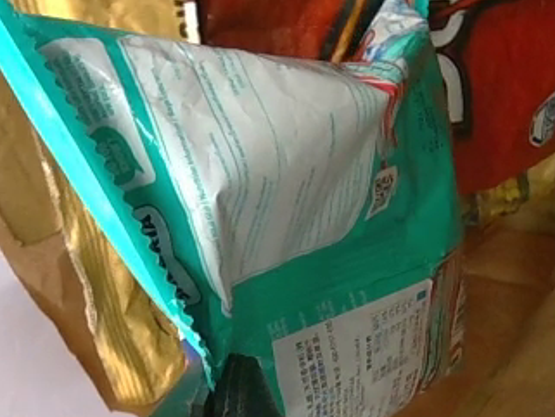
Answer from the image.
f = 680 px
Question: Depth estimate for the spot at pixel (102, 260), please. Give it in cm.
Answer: ~25.9 cm.

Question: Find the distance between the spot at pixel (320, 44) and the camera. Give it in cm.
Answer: ~19.5 cm.

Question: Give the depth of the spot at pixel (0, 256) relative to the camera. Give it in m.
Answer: ~0.579 m.

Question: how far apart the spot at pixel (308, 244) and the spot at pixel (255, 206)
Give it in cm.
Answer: ~2.3 cm.

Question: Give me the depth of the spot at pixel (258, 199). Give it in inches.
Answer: ~4.9 in.

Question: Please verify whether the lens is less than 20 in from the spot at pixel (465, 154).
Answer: Yes.

